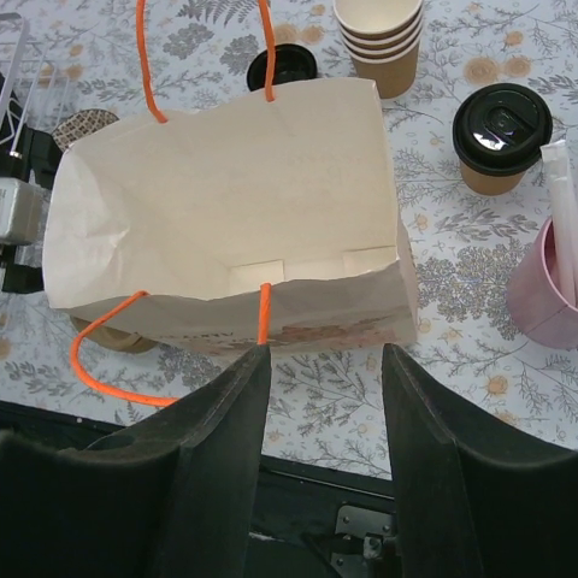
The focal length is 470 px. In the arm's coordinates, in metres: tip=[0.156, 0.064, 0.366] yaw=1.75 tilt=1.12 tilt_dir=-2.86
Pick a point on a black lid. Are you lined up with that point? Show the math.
Black lid: at (503, 123)
Spot straight below the gripper: (401, 391)
Gap right in the picture ≈ 0.106 m
Gap up in the picture ≈ 0.233 m
Picture right, in the arm's axes = (cos(yaw), sin(yaw)) = (cos(1.75), sin(1.75)) = (-0.178, 0.984)
Picture up, in the arm's axes = (-sin(yaw), cos(yaw)) = (-0.984, -0.178)
Move = gap right × picture right + gap up × picture up = 0.106 × (-0.178, 0.984) + 0.233 × (-0.984, -0.178) = (-0.248, 0.063) m
Goal = tip + move = (0.156, 0.064) + (-0.248, 0.063) = (-0.092, 0.127) m
Length of the move = √((-0.248)² + 0.063²) = 0.256 m
Lined up (within 0.02 m)? 0.256 ≥ 0.02, so no
